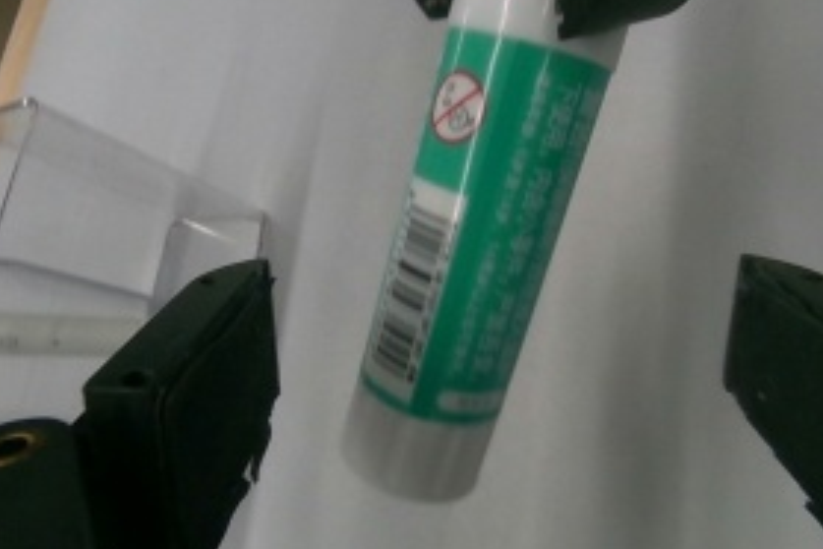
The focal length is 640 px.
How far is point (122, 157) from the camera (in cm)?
18.7
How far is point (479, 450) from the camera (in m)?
0.10
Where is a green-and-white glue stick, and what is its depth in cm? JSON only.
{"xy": [520, 81], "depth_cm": 8.5}
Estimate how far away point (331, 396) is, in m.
0.20
